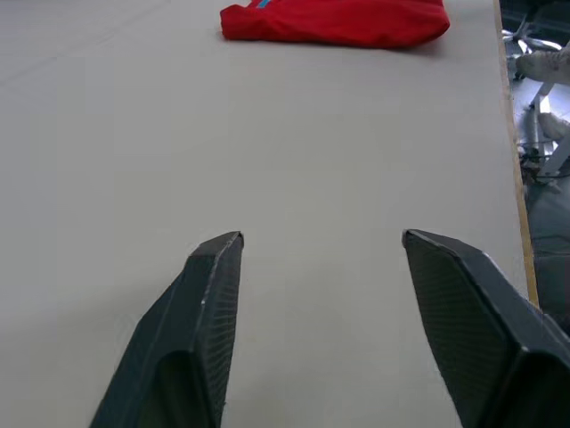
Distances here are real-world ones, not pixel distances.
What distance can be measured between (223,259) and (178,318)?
18mm

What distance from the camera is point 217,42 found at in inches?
14.67

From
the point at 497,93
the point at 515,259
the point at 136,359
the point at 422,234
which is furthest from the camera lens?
the point at 497,93

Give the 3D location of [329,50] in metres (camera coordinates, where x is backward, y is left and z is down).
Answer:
(-0.355, -0.046, -0.166)

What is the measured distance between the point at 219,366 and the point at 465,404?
1.89 inches

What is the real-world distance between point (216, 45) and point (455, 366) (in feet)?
1.239

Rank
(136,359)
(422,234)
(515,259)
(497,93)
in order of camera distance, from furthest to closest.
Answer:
(497,93), (515,259), (422,234), (136,359)

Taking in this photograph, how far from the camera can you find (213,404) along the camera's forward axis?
0.063 metres

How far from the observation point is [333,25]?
14.21 inches

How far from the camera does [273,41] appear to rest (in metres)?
0.373

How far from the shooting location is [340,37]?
35.3 centimetres

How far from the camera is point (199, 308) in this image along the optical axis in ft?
0.204

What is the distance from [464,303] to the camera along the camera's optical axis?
6.7 centimetres

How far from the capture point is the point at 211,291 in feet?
0.220

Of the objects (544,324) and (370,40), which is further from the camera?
(370,40)

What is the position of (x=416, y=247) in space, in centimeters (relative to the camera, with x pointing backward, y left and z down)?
(-9.1, -3.4, 0.9)

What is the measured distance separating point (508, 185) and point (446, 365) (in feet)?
0.569

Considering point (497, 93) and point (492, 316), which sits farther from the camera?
point (497, 93)

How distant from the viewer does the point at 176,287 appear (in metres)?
0.067

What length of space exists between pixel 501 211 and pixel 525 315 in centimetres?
15.5

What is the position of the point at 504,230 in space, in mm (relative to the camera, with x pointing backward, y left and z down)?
(-180, -114, 9)
